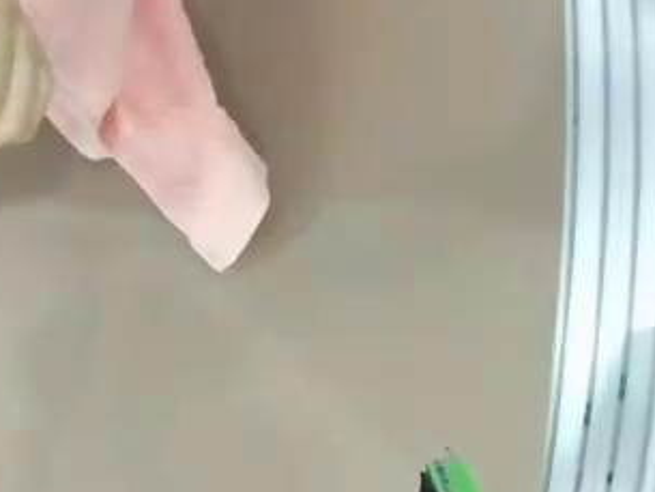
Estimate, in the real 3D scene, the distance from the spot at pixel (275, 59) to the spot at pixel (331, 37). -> 1.8 in.
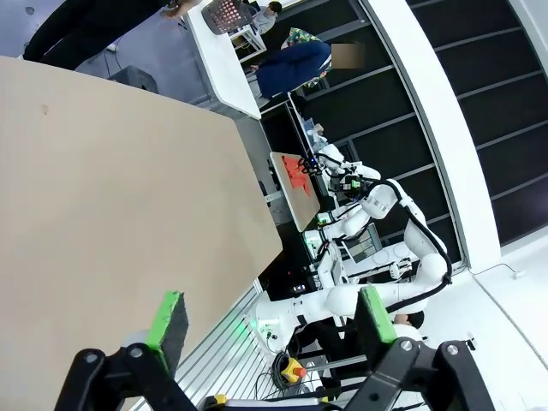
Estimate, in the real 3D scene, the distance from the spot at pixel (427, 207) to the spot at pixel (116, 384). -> 206.3 in.
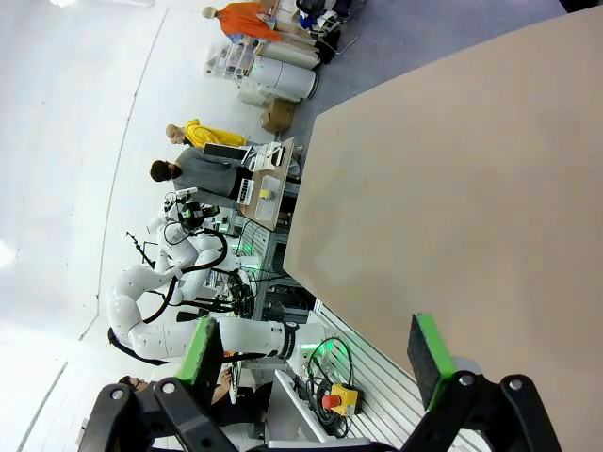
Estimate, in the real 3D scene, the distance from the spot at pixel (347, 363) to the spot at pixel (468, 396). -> 38.4 in.
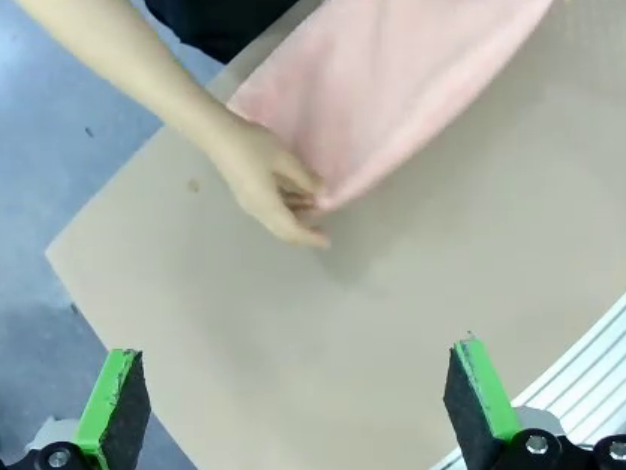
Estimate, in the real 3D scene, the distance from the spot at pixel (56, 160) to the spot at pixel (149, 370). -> 52.7 in.
